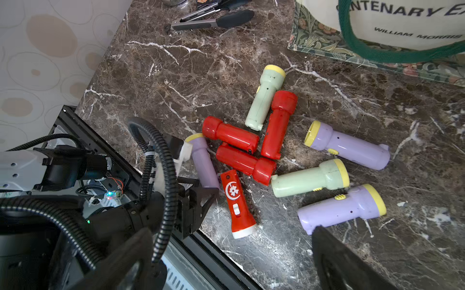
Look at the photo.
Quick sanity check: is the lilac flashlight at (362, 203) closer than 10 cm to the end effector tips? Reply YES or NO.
NO
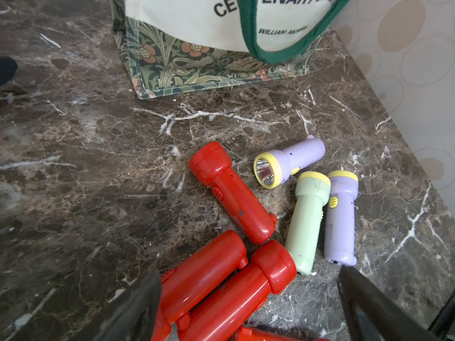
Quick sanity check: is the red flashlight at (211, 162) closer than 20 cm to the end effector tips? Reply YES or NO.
YES
